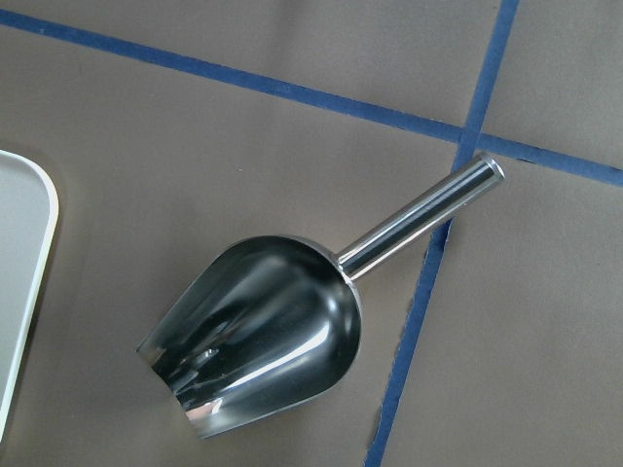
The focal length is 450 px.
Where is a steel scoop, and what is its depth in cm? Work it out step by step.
Location: (263, 341)
Edges: (175, 395), (492, 159)
Span in the image = sqrt((492 - 175)^2 + (395 - 159)^2) = 395 px
Real span ≈ 23.6 cm
Distance from the camera = focal length * real span / span in the image = 450 * 23.6 / 395 = 26.9 cm
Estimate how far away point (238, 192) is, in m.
0.29
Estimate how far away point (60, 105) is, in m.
0.30
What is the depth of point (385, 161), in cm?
28.3
